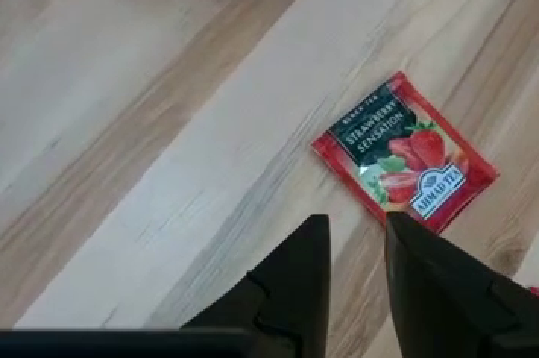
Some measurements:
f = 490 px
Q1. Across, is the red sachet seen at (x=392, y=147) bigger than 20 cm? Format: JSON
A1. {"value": false}

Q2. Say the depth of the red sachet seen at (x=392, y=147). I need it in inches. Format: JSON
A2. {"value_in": 9.8}

